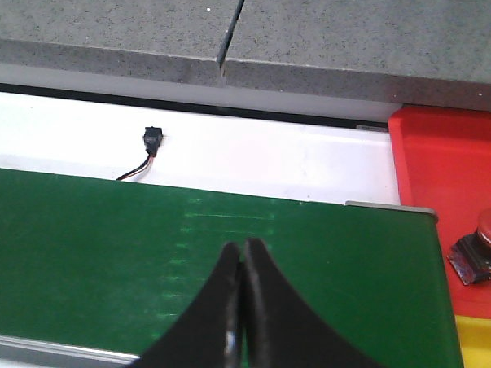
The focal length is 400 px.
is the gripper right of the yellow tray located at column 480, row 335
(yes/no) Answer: No.
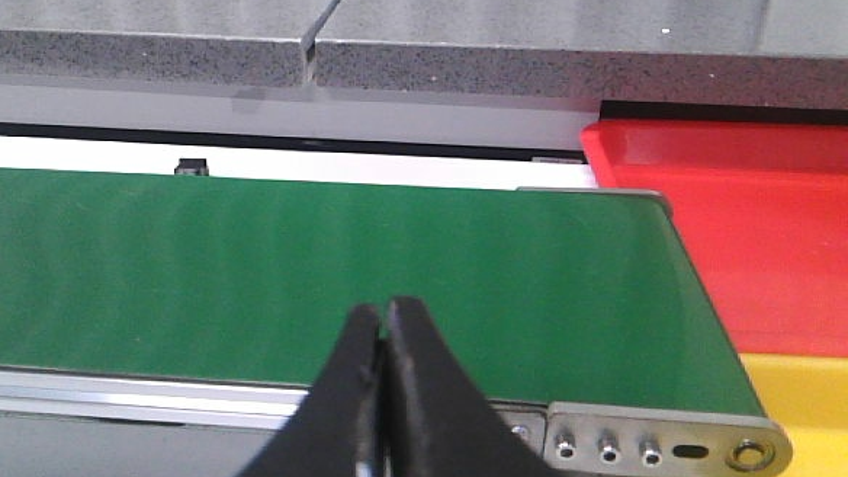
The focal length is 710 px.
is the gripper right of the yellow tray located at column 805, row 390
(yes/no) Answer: No.
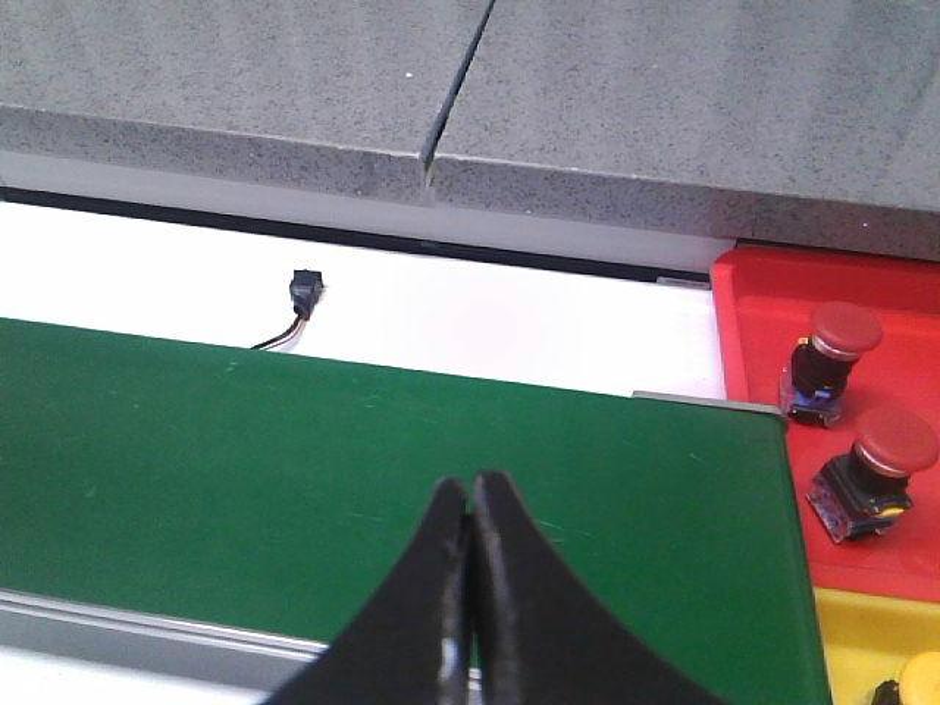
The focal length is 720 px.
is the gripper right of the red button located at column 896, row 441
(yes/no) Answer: No.
